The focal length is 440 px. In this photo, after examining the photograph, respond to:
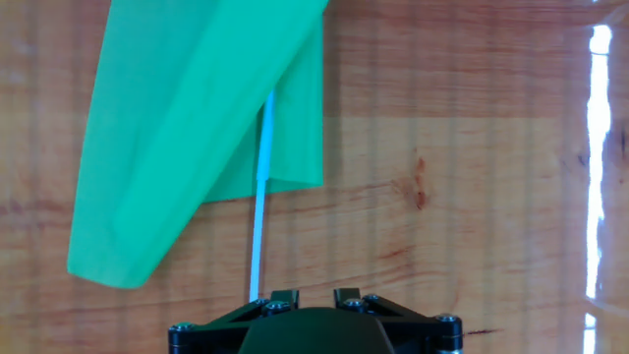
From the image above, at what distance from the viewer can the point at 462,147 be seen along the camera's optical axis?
0.45m

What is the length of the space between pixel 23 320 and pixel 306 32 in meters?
0.38

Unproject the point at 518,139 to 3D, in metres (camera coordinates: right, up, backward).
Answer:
(0.203, 0.045, -0.451)

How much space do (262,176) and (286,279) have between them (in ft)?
0.34

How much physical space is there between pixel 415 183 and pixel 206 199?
0.21 meters

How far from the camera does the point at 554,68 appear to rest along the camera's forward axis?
1.483ft

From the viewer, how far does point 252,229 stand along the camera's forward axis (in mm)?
434

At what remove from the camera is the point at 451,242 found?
44.9 cm

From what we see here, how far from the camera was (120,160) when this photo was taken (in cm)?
41.8

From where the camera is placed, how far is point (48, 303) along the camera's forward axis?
421 mm

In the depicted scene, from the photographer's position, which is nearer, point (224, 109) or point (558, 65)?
point (224, 109)

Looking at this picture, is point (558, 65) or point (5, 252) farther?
point (558, 65)

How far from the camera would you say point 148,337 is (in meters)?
0.43

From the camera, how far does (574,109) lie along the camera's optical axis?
45.5cm

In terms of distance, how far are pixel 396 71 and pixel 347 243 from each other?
0.582ft

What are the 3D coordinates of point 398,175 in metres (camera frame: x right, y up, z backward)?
(0.080, 0.008, -0.443)

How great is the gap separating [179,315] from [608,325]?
440 mm

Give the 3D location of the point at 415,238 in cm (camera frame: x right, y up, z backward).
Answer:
(9.7, -5.5, -44.6)

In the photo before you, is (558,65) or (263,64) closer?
(263,64)

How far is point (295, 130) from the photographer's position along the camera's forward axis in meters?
0.43

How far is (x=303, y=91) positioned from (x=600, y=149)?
312 mm
